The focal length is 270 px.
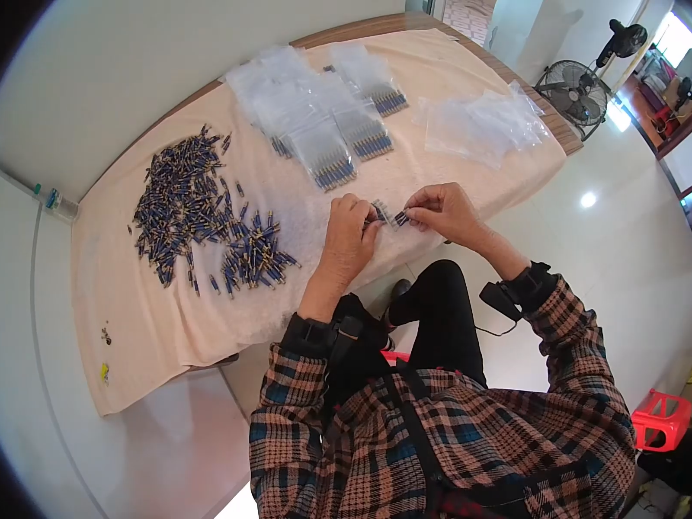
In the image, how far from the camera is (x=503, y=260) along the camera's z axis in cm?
29.5

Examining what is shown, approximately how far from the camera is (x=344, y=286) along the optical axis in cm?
34.2

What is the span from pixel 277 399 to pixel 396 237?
0.281m

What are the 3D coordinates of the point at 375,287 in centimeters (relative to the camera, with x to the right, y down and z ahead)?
(12.3, 11.8, 112.7)

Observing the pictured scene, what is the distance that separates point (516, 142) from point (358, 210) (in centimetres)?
34.1

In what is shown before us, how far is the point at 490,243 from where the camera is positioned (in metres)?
0.298

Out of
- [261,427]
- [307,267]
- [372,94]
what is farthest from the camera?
[372,94]

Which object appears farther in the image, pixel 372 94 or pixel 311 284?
pixel 372 94

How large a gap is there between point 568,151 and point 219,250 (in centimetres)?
73.8

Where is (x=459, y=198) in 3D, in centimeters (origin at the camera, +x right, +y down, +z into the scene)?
(14.4, -7.9, 31.2)

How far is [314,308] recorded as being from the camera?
0.334m

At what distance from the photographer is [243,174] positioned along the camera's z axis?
1.478ft

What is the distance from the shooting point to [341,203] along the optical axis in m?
0.370

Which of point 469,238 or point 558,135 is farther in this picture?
point 558,135

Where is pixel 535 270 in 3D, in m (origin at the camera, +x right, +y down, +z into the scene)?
(0.247, 0.013, 0.283)

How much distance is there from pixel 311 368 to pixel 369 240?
0.189m

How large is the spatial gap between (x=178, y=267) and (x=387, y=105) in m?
0.493

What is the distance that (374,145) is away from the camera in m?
0.429

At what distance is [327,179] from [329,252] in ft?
0.458

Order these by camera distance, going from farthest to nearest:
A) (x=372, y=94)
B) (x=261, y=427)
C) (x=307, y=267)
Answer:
(x=372, y=94), (x=307, y=267), (x=261, y=427)

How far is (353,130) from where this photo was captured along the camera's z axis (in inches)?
17.16

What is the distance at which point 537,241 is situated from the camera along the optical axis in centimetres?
112.1
